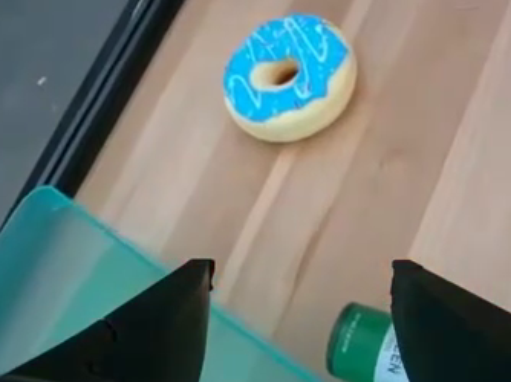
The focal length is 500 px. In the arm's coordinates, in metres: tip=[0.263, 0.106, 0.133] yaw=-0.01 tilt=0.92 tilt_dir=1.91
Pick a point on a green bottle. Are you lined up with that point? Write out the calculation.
Green bottle: at (372, 350)
Spot straight below the gripper: (404, 373)
Error right in the picture: about -0.007 m
Error up in the picture: about 0.005 m
Picture right, in the arm's axes = (cos(yaw), sin(yaw)) = (cos(-0.01), sin(-0.01)) = (1.000, -0.010)
Picture up, in the arm's axes = (-sin(yaw), cos(yaw)) = (0.010, 1.000)
Move = error right * picture right + error up * picture up = -0.007 * (1.000, -0.010) + 0.005 * (0.010, 1.000) = (-0.007, 0.005) m
Goal = tip + move = (0.263, 0.106) + (-0.007, 0.005) = (0.256, 0.111) m
Length of the move = sqrt((-0.007)^2 + 0.005^2) = 0.009 m
Lined up (within 0.02 m)? 0.009 < 0.02, so yes
